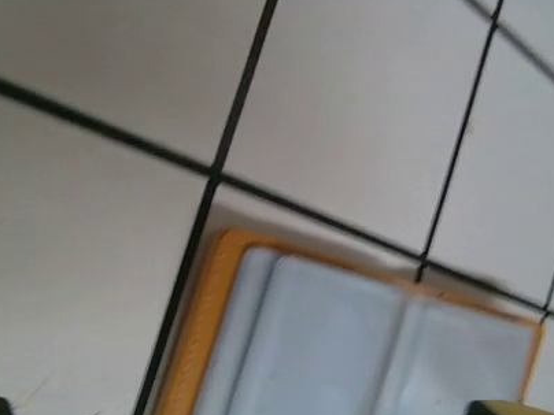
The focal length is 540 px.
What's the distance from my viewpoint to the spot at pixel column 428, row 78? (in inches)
8.1 in
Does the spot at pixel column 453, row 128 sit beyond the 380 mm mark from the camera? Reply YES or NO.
NO
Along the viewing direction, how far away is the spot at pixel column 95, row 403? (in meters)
0.140 m
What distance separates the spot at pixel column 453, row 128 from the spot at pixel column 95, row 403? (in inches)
6.4 in
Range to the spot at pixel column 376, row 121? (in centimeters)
19.2 cm
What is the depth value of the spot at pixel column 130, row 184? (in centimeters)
14.1 cm
